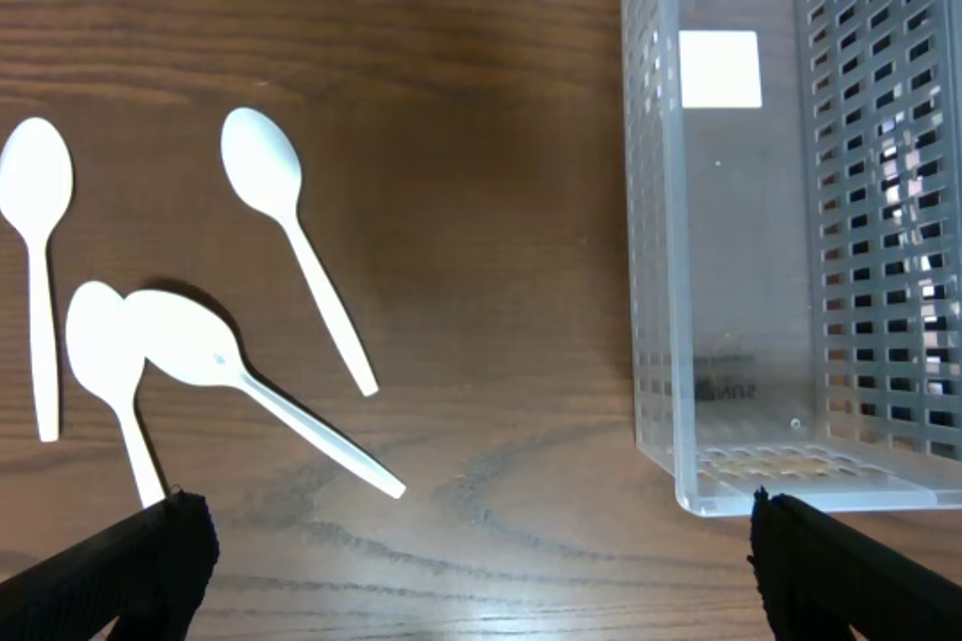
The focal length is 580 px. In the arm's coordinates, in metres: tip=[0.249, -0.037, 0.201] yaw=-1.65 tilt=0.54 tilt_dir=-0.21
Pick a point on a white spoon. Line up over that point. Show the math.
White spoon: pixel (34, 168)
Spot straight below the gripper: (442, 417)
Offset right in the image ≈ -0.215 m
Offset up in the image ≈ 0.128 m
Image right, in the arm's axes = (cos(yaw), sin(yaw)) = (cos(-1.65), sin(-1.65)) = (-0.079, -0.997)
Image up, in the arm's axes = (-sin(yaw), cos(yaw)) = (0.997, -0.079)
Move = offset right * image right + offset up * image up = -0.215 * (-0.079, -0.997) + 0.128 * (0.997, -0.079) = (0.145, 0.204) m
Target = tip + move = (0.249, -0.037) + (0.145, 0.204) = (0.394, 0.167) m
Distance to move = sqrt(0.145^2 + 0.204^2) = 0.250 m
Lined up already (within 0.02 m)? 0.250 >= 0.02, so no
